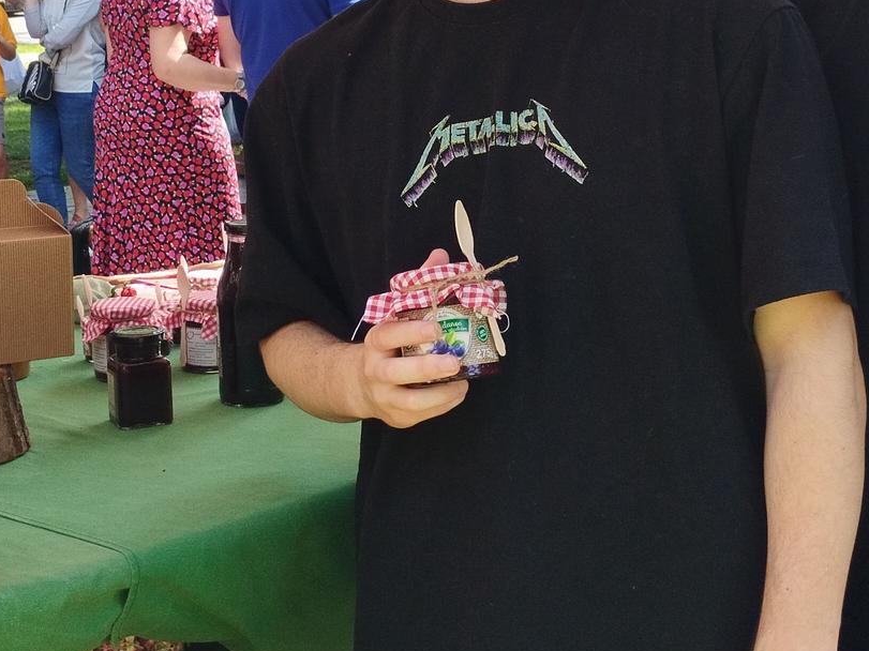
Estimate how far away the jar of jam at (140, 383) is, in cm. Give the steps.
Edges: (135, 326), (142, 426)
Actual size ≈ 15.7 cm
Apparent size = √((142 - 135)² + (426 - 326)²) = 100 px
Focal length ≈ 1620 px
Depth = focal length × actual size / apparent size = 1620 × 15.7 / 100 = 254.3 cm
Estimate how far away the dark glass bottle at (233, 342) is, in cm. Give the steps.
Edges: (223, 223), (262, 406)
Actual size ≈ 30.5 cm
Apparent size = √((262 - 223)² + (406 - 223)²) = 187 px
Depth = focal length × actual size / apparent size = 1620 × 30.5 / 187 = 264.2 cm
